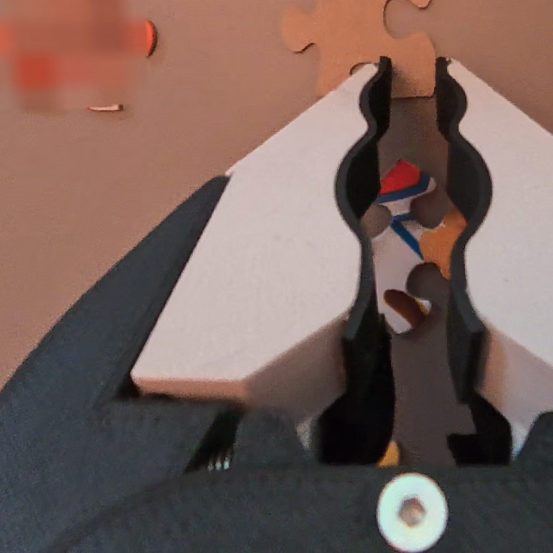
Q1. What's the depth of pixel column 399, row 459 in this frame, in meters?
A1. The depth is 0.175 meters.

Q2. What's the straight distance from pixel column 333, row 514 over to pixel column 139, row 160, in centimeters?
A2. About 13.7 centimeters, straight-line.

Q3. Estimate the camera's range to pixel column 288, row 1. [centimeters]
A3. The camera is 14.6 centimeters from pixel column 288, row 1.

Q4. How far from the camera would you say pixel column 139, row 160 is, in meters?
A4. Approximately 0.174 meters.

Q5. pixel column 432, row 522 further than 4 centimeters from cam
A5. Yes.

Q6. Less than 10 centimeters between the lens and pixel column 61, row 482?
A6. Yes.

